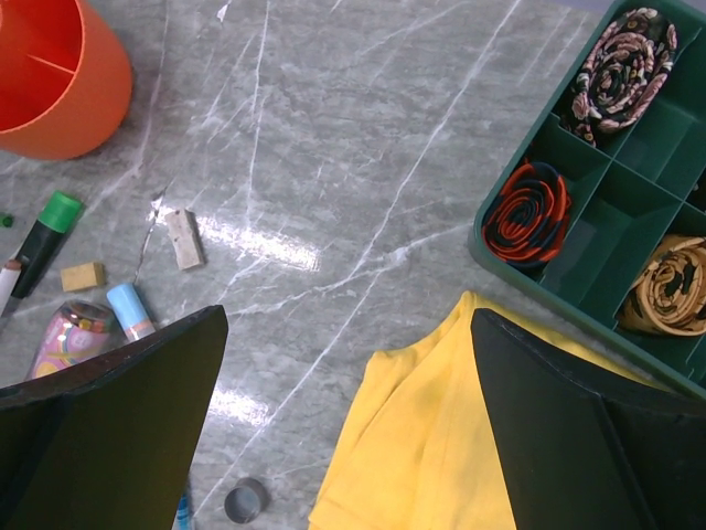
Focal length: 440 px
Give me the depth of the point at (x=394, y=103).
40.4 cm
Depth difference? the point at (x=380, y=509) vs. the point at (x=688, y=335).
4.7 cm
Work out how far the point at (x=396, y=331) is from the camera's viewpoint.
38.6 cm
